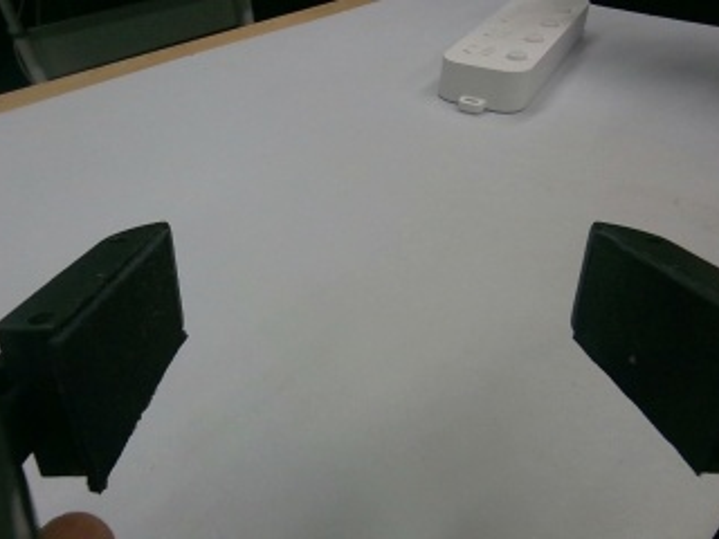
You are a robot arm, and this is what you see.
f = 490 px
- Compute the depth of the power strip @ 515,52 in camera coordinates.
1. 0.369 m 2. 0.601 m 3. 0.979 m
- 1
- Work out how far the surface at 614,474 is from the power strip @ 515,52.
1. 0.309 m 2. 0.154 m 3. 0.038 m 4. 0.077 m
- 1
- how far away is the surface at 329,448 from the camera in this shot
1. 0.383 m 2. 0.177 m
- 2
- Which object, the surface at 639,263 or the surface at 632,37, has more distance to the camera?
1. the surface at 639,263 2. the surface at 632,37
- 2
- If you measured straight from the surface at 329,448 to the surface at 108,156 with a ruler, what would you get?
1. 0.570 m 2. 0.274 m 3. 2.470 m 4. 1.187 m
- 2
